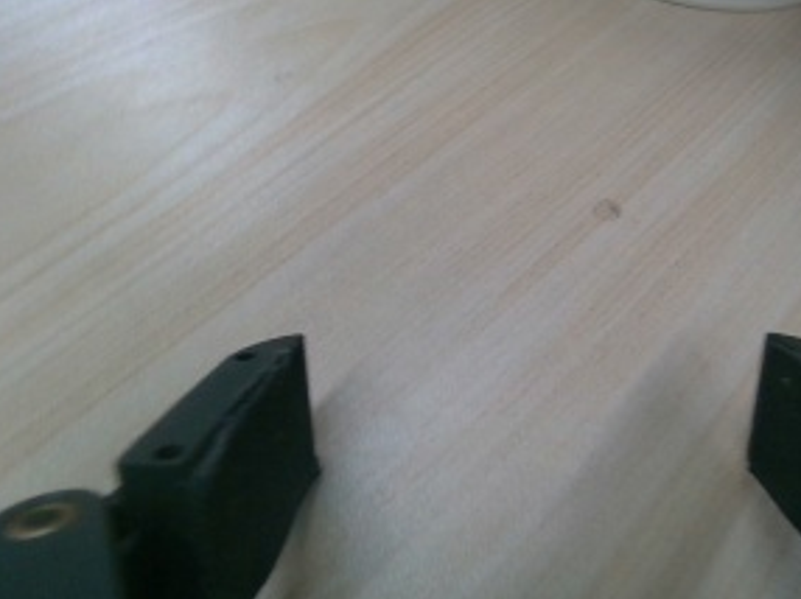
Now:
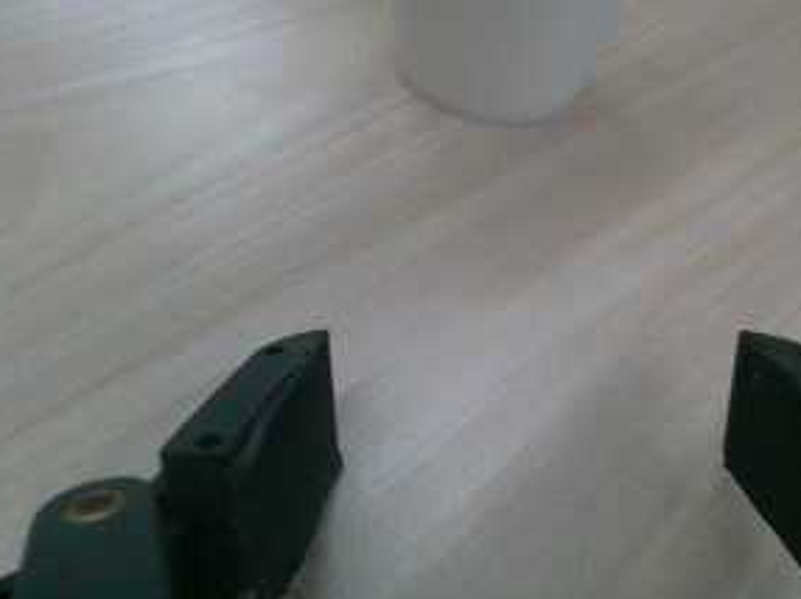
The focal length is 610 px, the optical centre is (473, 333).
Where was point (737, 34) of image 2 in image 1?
[530, 67]
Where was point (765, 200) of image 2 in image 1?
[533, 327]
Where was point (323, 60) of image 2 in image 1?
out of view
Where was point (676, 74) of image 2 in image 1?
[435, 148]
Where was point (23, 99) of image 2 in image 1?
out of view
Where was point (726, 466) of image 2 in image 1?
on the gripper
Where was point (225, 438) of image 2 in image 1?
on the gripper
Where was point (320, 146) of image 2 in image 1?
out of view
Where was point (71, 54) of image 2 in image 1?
out of view
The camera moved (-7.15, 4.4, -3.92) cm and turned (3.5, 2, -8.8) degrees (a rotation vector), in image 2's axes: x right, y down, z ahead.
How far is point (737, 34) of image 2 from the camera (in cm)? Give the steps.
Match in image 1: (530, 67)
Lens distortion: small
Without the rotation = (530, 67) rotated by (-3.5, -2, 8.8) degrees = (544, 121)
Parallax in x = 544 - 737 = -193 px
Pixels from centre = 544 - 473 = 71 px
Depth = (focal length * move right - pixels from centre * move ahead) / parallax = (610 * (-7.15) - 71 * (-3.92)) / (-193) = (-4361.5 - (-278.32)) / (-193) = -4083.18 / (-193) = 21.2 cm
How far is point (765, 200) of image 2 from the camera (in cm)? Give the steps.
Match in image 1: (533, 327)
Lens distortion: small
Without the rotation = (533, 327) rotated by (-3.5, -2, 8.8) degrees = (509, 372)
Parallax in x = 509 - 765 = -256 px
Pixels from centre = 509 - 473 = 36 px
Depth = (focal length * move right - pixels from centre * move ahead) / parallax = (610 * (-7.15) - 36 * (-3.92)) / (-256) = (-4361.5 - (-141.12)) / (-256) = -4220.38 / (-256) = 16.5 cm
